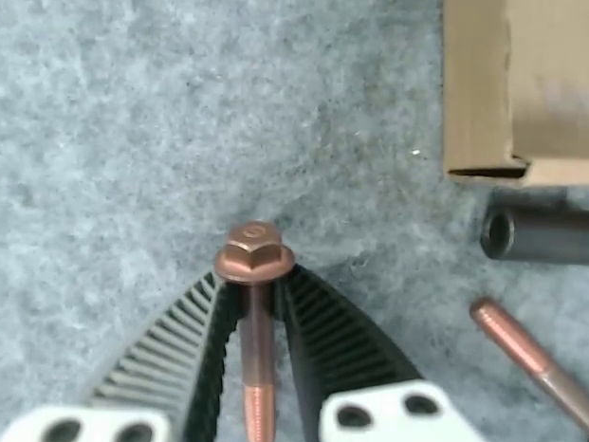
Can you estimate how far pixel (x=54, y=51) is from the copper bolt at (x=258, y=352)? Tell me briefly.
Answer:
About 0.107 m, straight-line.
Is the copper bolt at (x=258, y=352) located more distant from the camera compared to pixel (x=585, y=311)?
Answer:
no
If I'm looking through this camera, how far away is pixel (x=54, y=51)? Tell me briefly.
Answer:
Its depth is about 0.127 m.
